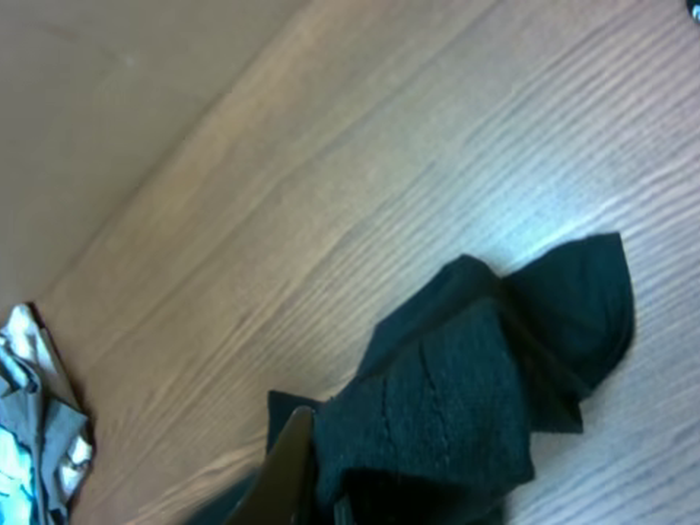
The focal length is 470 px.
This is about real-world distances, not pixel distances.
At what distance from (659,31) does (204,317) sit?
51.9cm

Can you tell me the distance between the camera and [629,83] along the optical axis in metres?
0.382

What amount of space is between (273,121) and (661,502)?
1.631ft

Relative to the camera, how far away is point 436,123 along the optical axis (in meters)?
0.453

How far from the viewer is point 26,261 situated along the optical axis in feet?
2.098

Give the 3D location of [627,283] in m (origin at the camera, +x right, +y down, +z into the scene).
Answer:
(0.210, 0.016, 0.370)

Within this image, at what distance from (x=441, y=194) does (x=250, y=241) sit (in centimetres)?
22.7

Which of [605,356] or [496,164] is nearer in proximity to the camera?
[605,356]

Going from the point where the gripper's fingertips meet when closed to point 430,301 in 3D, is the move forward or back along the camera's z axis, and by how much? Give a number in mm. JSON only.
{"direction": "forward", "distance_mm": 333}

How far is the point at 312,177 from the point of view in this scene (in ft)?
1.678

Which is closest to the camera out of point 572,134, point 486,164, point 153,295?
point 572,134

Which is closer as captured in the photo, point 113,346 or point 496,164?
point 496,164

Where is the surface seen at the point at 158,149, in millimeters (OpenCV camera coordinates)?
(-251, -148, 601)

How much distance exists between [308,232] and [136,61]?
0.253m

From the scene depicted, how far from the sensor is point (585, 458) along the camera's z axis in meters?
0.375

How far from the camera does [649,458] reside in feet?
1.169

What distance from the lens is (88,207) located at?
618 millimetres

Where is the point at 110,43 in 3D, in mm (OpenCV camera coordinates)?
(-235, -215, 445)

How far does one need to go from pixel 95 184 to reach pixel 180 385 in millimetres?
281

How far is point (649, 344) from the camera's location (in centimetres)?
36.2

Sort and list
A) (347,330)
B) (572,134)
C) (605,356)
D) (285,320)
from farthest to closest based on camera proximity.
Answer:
1. (285,320)
2. (347,330)
3. (572,134)
4. (605,356)

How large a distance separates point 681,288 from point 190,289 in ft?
1.628

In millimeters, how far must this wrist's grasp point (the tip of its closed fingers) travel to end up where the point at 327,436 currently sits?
18

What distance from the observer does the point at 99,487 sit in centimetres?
63.0

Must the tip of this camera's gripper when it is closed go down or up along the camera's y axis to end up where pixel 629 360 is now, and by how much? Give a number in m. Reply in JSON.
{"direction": "down", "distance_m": 0.040}

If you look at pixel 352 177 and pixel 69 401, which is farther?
pixel 69 401

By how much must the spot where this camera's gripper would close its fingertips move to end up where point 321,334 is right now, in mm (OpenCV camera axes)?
(-24, 40, 396)
